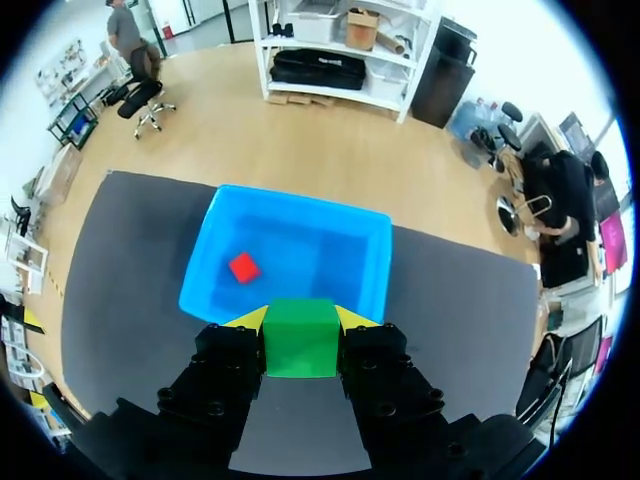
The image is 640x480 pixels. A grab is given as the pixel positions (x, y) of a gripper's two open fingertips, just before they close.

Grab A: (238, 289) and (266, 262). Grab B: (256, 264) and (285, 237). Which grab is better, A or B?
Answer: A

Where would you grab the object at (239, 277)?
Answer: [[234, 281], [263, 260]]

